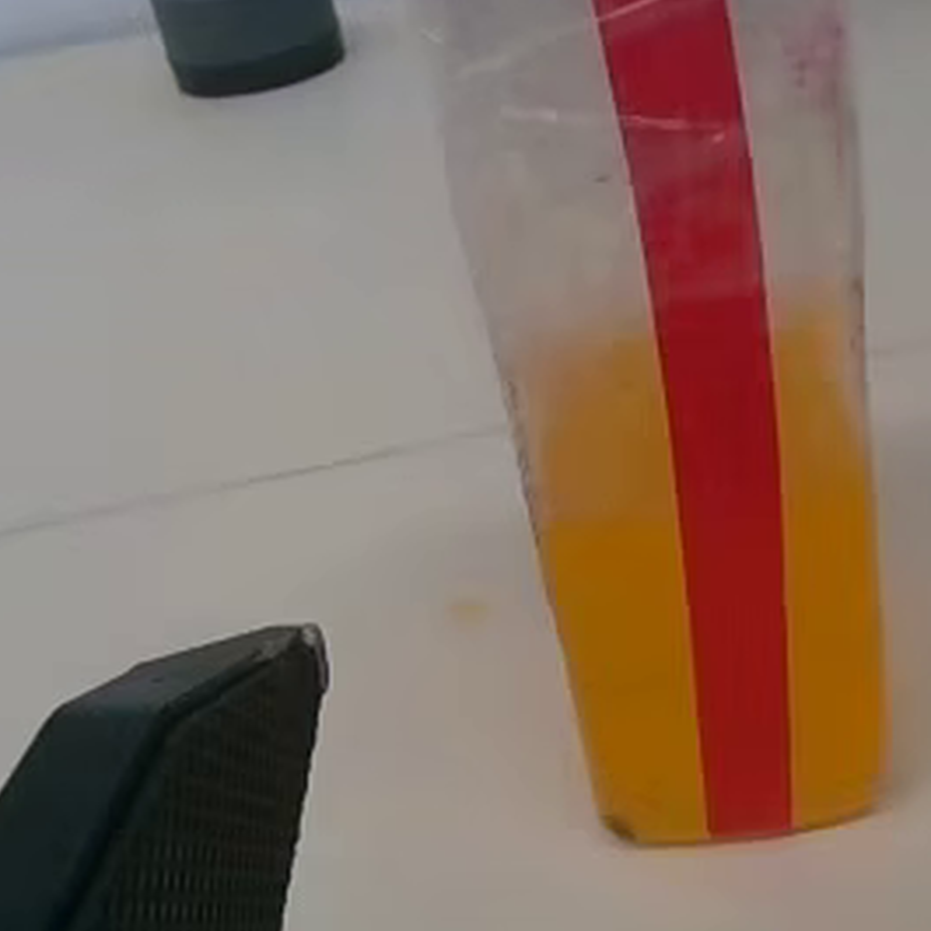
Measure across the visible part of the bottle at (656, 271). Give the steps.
True size ≈ 4.0 cm
Edges: (474, 280), (859, 262)
Size in pixels = sqrt((859 - 474)^2 + (280 - 262)^2) = 385 px
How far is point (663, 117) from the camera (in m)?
0.13
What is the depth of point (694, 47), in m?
0.13
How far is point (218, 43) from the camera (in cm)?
48.1
